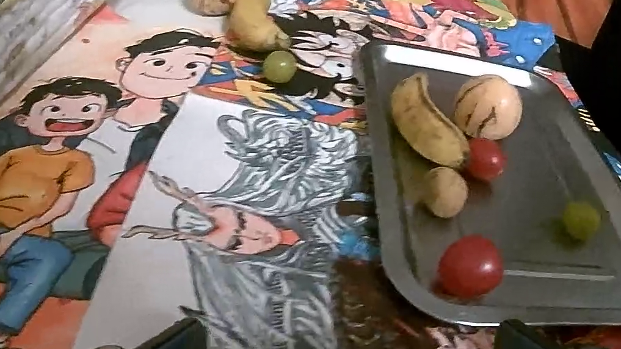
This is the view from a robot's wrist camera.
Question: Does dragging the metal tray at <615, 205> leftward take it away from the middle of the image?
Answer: No.

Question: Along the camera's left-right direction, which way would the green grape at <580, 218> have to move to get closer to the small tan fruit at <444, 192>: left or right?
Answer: Left.

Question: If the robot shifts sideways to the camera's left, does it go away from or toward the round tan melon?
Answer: Away from.

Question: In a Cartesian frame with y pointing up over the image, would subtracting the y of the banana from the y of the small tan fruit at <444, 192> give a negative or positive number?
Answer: Negative.

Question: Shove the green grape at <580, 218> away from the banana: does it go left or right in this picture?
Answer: Right.

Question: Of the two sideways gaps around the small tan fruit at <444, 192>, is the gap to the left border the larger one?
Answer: Yes.

